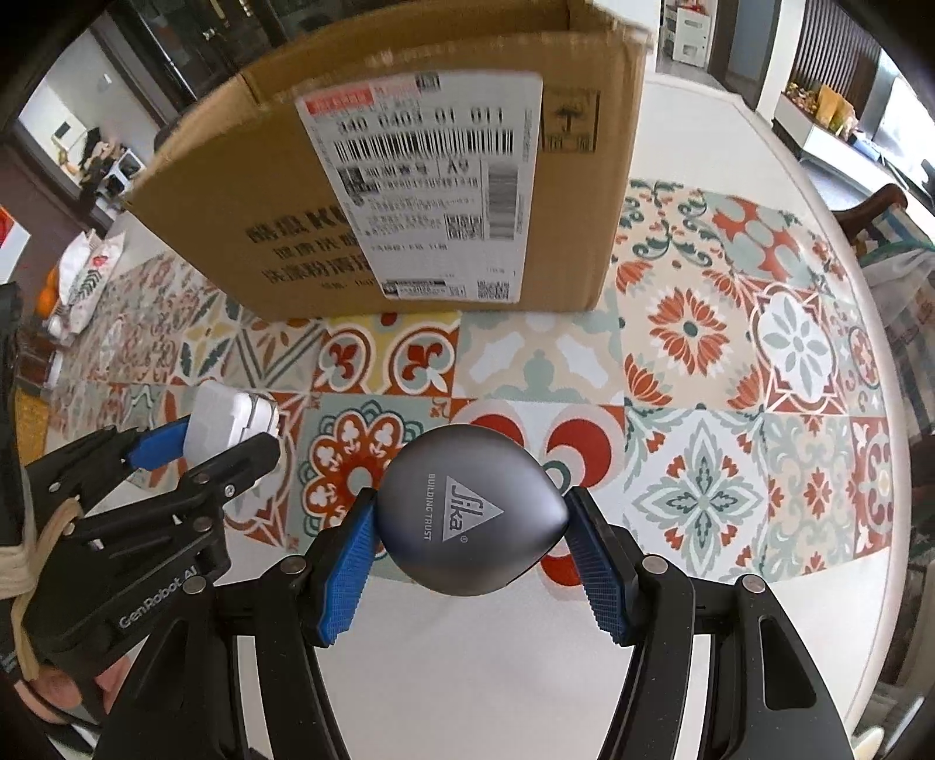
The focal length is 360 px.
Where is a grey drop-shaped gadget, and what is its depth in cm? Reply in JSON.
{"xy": [470, 515], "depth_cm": 9.4}
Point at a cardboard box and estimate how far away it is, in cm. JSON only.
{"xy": [408, 175], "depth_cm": 10.7}
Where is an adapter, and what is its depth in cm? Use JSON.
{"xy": [231, 418], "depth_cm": 12.9}
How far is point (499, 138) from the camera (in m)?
0.09
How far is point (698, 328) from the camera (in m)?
0.18
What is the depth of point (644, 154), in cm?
23.4
